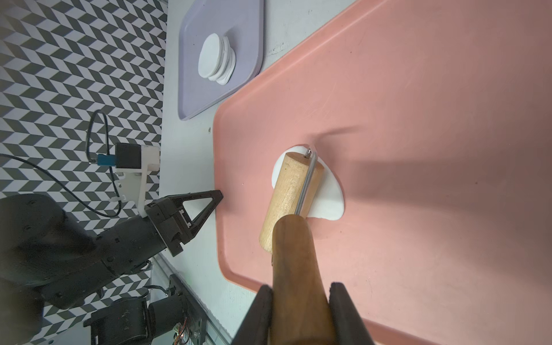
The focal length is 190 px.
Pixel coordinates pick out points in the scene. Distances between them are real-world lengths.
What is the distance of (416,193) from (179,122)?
53.6 centimetres

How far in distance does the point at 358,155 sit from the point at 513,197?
100mm

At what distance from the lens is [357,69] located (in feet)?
0.606

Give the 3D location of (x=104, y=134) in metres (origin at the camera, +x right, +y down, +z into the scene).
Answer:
(-0.518, -0.119, 0.550)

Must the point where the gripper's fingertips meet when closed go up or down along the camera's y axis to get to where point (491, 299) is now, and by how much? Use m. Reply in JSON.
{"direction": "down", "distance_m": 0.021}

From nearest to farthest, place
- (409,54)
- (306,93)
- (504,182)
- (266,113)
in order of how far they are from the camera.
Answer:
(504,182)
(409,54)
(306,93)
(266,113)

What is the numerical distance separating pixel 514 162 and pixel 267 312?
16.5 centimetres

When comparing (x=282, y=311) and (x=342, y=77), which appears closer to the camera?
(x=282, y=311)

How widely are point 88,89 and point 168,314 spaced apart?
1.888 ft

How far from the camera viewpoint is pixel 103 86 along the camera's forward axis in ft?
1.754

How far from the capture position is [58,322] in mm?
511

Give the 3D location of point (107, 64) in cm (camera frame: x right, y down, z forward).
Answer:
(-49.5, -29.7, 53.6)

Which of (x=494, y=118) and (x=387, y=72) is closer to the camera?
(x=494, y=118)

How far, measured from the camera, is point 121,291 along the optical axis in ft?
1.976

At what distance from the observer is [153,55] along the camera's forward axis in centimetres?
60.4

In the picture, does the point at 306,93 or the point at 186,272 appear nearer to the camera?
the point at 306,93

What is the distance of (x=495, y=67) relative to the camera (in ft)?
0.410

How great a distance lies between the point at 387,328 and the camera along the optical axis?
0.162 meters

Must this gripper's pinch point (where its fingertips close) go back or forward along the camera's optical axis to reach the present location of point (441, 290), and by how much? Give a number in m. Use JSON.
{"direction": "forward", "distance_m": 0.046}

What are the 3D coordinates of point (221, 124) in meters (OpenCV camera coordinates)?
(-0.115, -0.091, 0.345)

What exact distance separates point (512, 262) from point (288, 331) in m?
0.146

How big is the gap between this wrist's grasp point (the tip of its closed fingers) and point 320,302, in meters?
0.022

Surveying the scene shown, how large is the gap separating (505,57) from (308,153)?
14.2cm

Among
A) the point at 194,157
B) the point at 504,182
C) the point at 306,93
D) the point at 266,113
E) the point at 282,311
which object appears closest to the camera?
the point at 282,311

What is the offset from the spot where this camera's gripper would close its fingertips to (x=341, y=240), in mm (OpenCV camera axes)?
(50, 5, 96)

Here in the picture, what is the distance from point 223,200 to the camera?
33.8cm

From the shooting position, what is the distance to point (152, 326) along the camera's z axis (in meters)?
0.376
